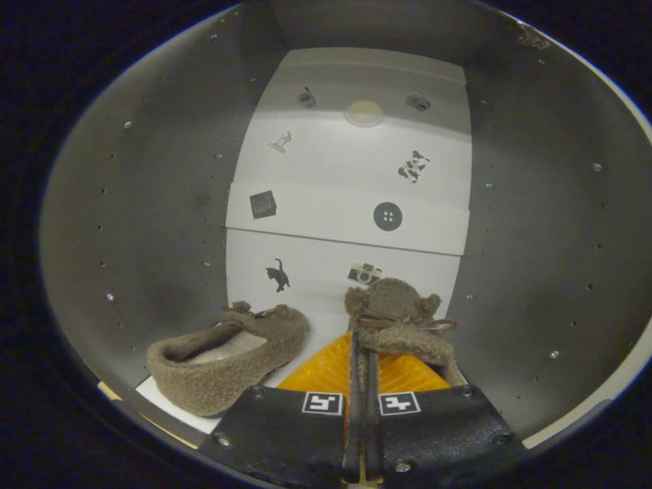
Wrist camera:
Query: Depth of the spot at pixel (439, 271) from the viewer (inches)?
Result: 10.9 in
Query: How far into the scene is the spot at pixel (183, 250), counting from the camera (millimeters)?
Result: 217 mm
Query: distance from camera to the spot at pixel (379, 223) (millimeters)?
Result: 280 mm
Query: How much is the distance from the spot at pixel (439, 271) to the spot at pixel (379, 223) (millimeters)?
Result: 117 mm
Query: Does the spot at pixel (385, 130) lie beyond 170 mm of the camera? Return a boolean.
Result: true
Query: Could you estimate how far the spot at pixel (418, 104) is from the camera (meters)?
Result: 0.250 m
